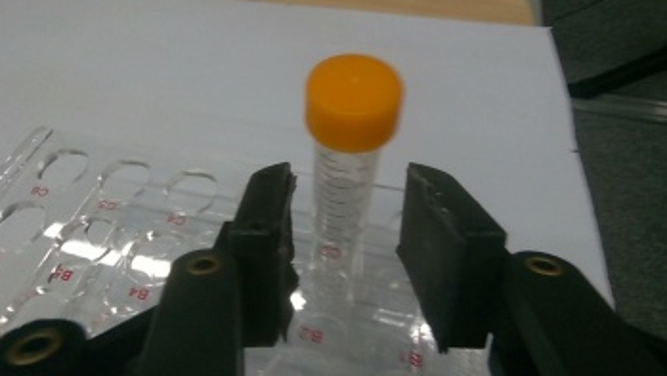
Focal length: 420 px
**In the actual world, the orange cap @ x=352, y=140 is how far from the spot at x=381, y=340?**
Estimated: 0.106m.

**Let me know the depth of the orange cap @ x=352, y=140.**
0.086m or so.

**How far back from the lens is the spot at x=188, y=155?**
That's 0.232m.

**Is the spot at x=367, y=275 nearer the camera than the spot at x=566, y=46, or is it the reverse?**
The spot at x=367, y=275, it seems.

